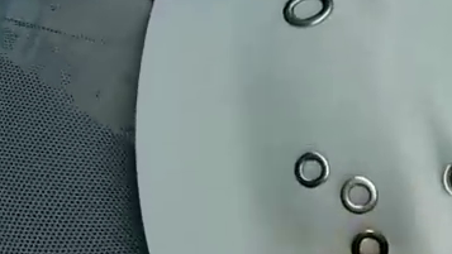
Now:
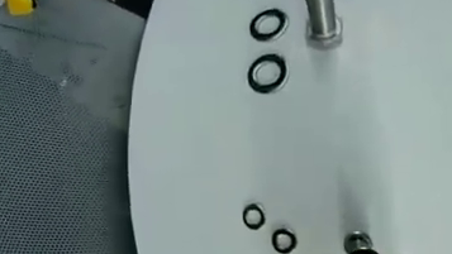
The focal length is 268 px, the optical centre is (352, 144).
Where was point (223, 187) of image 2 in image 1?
[263, 139]
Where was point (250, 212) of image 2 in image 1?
[304, 165]
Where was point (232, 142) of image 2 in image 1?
[271, 83]
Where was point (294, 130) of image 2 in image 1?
[350, 57]
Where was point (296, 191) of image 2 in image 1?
[365, 125]
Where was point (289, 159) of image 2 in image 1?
[349, 89]
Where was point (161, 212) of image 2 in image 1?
[179, 192]
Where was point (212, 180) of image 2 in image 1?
[247, 133]
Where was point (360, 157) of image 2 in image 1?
[434, 76]
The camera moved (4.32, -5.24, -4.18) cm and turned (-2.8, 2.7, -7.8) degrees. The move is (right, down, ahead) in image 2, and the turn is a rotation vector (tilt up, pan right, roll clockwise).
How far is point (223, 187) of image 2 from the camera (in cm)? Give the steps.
Same point in image 1: (263, 139)
Lens distortion: too large to triangulate
Depth by eye ≈ 19.3 cm
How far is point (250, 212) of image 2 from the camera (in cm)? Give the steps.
Same point in image 1: (304, 165)
Lens distortion: too large to triangulate
Depth by eye ≈ 18.9 cm
